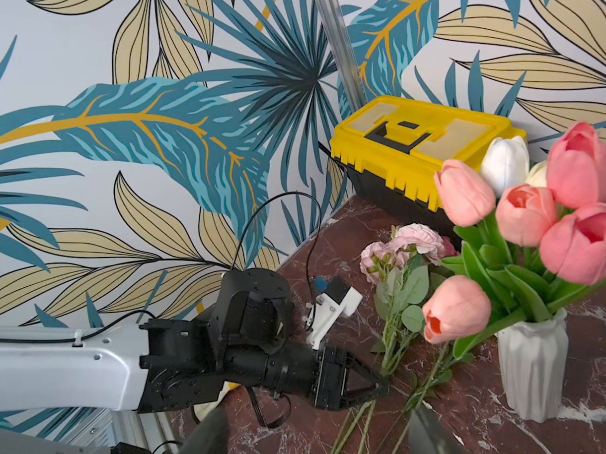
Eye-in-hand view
Q1. If the photo is revealed on screen with a downward wipe, which of the white tulip near [504, 166] or the white ribbed vase shows up first?
A1. the white tulip

Q2. Would rotating the camera to the left push the pink tulip near [584, 245] further from the centre of view?
A2. yes

Q3. Does the pink tulip near [584, 245] fail to be nearer the camera than the white ribbed vase?
A3. no

Q4. Reading the image from its top edge downward, does the pink tulip near [584, 245] come before the white ribbed vase?
A4. yes

Q5. To make 'the pink tulip near [584, 245] is ___ the camera than the white ribbed vase' true, which would you put in the blank, farther from or closer to?
A5. closer to

